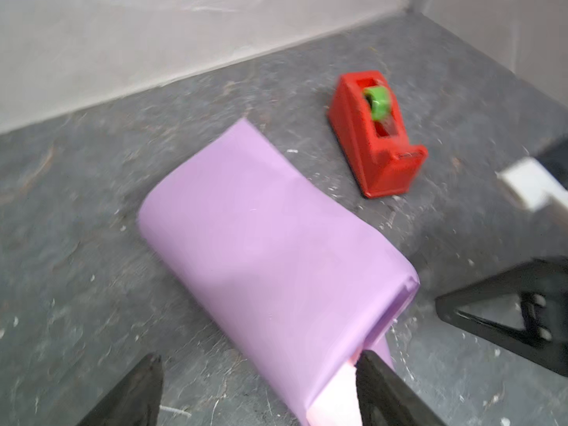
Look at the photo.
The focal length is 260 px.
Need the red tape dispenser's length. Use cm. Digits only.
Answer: 16.0
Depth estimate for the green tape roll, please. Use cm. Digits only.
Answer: 31.7
